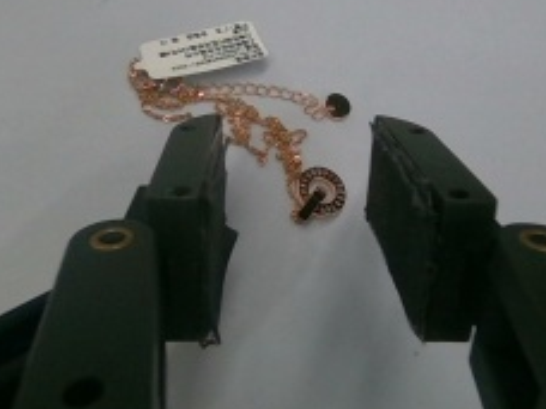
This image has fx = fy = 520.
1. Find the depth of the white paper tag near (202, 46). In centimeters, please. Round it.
14 centimeters
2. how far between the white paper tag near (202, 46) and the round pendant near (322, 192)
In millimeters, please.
49 millimeters
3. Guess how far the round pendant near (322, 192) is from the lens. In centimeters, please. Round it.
13 centimeters
